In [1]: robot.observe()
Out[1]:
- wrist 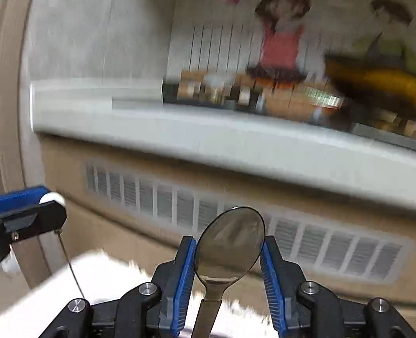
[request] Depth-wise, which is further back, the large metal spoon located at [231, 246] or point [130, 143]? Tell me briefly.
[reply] Point [130, 143] sits farther back.
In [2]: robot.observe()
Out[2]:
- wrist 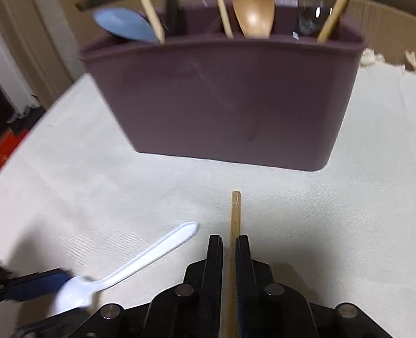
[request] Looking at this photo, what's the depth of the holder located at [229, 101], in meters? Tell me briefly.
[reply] I'd estimate 0.14 m.
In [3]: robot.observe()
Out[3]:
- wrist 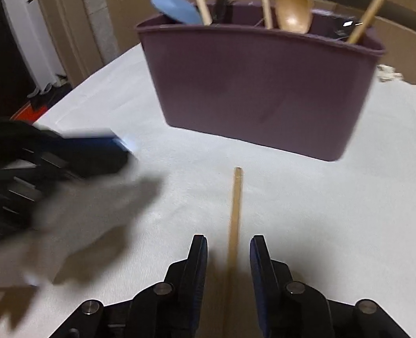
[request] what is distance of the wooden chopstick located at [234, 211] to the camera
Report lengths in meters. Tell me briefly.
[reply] Estimated at 0.17 m.
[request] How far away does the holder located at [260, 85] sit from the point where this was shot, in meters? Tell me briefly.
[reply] 0.16 m from the camera.
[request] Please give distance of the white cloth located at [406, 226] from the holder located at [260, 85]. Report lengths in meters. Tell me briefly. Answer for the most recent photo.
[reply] Roughly 0.16 m in a straight line.
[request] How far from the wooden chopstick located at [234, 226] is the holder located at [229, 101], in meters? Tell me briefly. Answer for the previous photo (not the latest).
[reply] Approximately 0.08 m.
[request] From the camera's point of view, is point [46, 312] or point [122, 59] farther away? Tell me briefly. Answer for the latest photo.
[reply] That would be point [122, 59].
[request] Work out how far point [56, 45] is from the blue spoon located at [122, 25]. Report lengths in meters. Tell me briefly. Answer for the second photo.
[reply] I get 0.46 m.
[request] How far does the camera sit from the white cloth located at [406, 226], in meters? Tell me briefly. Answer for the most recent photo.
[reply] Roughly 0.14 m from the viewpoint.
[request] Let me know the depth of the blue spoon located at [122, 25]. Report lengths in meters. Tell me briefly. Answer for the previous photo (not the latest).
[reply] 0.16 m from the camera.
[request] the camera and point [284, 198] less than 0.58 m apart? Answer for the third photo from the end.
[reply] Yep.
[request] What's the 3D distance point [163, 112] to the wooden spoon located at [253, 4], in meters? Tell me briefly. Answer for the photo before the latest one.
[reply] Straight line: 0.10 m.
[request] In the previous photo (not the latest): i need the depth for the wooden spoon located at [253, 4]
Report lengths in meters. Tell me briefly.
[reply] The depth is 0.14 m.
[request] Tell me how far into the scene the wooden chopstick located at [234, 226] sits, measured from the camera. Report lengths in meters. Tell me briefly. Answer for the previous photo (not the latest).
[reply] Its depth is about 0.16 m.
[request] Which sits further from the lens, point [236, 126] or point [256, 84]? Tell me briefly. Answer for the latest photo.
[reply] Point [236, 126] is deeper.
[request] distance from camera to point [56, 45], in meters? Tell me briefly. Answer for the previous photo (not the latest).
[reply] 0.45 m.
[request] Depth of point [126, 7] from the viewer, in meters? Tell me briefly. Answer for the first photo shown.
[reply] That's 0.64 m.
